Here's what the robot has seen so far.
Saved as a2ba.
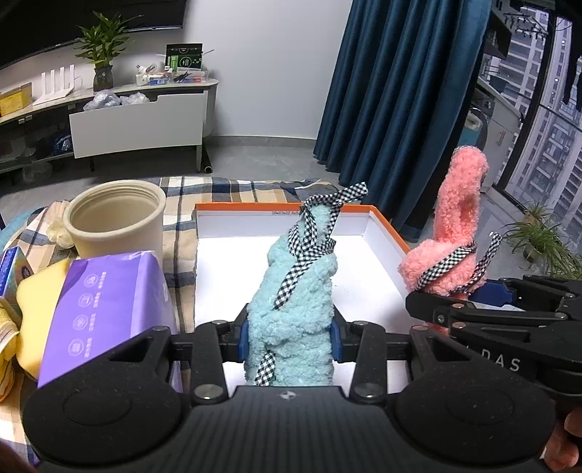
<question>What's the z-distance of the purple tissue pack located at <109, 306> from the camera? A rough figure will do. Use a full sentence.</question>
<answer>Looking through the camera, the purple tissue pack located at <109, 306> is about 12 centimeters away.</answer>
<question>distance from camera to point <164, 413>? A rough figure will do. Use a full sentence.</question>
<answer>In this image, the depth of point <164, 413> is roughly 5 centimeters.</answer>
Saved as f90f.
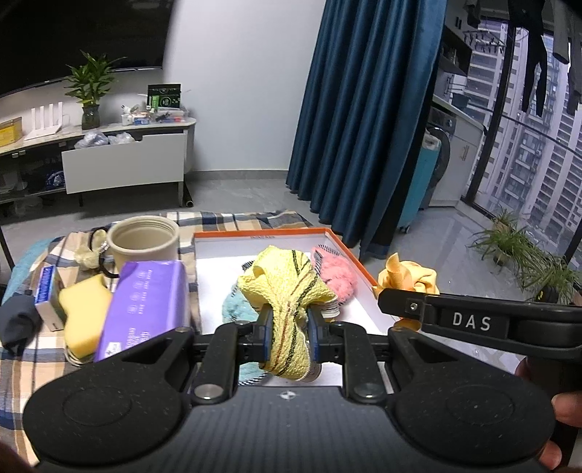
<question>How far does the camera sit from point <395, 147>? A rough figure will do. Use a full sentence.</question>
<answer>Relative to the camera, point <395, 147> sits at a depth of 95 centimeters.</answer>
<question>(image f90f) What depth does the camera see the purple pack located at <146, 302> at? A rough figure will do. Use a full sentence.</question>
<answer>The camera is separated from the purple pack located at <146, 302> by 21 centimeters.</answer>
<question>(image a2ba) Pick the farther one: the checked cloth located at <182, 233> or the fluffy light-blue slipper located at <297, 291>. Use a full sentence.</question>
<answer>Of the two, the checked cloth located at <182, 233> and the fluffy light-blue slipper located at <297, 291>, the farther is the checked cloth.</answer>
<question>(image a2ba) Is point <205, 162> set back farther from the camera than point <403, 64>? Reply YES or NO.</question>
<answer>YES.</answer>
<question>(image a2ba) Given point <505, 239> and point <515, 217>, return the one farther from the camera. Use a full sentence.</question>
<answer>Checking point <505, 239> against point <515, 217>, the farther from the camera turns out to be point <515, 217>.</answer>
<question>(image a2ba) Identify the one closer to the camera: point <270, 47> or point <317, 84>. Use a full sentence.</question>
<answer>Of point <317, 84> and point <270, 47>, the one nearer the lens is point <270, 47>.</answer>
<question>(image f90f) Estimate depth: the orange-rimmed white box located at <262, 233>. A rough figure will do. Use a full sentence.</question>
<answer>The distance between the lens and the orange-rimmed white box located at <262, 233> is 43 centimeters.</answer>
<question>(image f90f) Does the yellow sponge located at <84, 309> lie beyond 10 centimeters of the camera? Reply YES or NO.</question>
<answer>YES.</answer>
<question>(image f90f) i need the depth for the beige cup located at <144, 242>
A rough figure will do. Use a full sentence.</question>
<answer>In camera coordinates, the beige cup located at <144, 242> has a depth of 32 centimeters.</answer>
